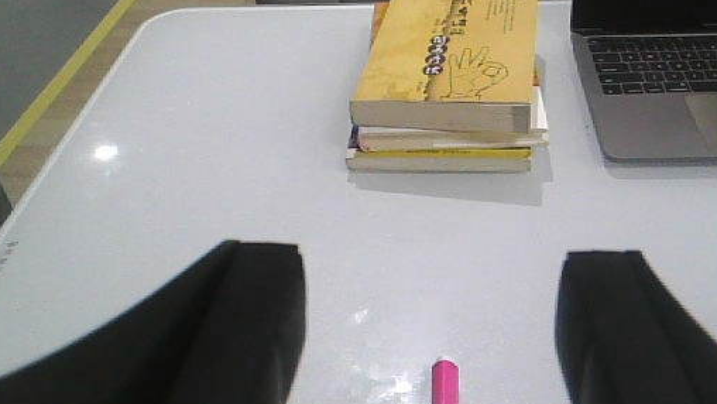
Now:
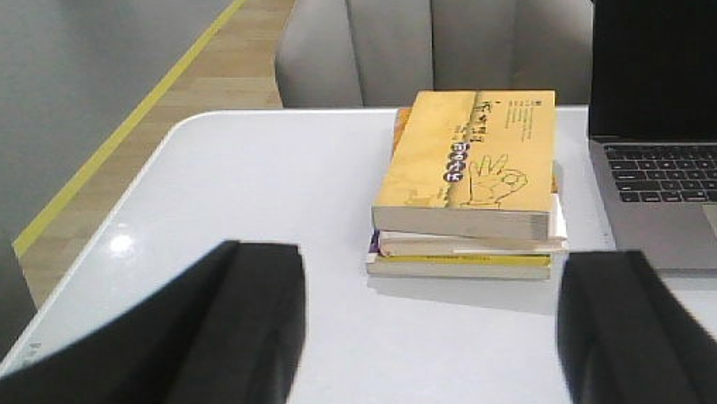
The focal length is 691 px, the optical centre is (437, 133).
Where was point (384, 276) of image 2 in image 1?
[364, 171]
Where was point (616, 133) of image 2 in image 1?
[599, 25]
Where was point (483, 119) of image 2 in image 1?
[463, 11]
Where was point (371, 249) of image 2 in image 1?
[351, 144]
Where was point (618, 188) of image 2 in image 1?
[601, 81]
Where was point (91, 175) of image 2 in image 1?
[66, 83]
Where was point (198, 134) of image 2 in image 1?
[168, 33]
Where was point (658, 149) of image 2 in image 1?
[642, 40]
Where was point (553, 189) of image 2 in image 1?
[535, 82]
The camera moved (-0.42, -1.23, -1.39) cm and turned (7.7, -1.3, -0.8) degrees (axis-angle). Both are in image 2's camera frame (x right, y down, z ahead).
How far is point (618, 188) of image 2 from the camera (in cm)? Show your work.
In image 1: (601, 81)
Lens distortion: small
Without the rotation = (601, 81) rotated by (-7.7, 1.3, 0.8) degrees = (618, 176)
Shift in y = 176 - 188 = -12 px
Pixels from centre = 176 - 133 = 43 px
Depth = (focal length · move down - pixels from centre · move ahead) / shift = (691 · (-1.23) - 43 · (-1.39)) / (-12) = (-849.93 - (-59.77)) / (-12) = -790.16 / (-12) = 65.8 cm
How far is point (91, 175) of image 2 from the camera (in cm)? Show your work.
In image 1: (66, 83)
Lens distortion: small
Without the rotation = (66, 83) rotated by (-7.7, 1.3, 0.8) degrees = (86, 171)
Shift in x = 86 - 91 = -5 px, too small to triangulate
Depth ≈ 217.9 cm
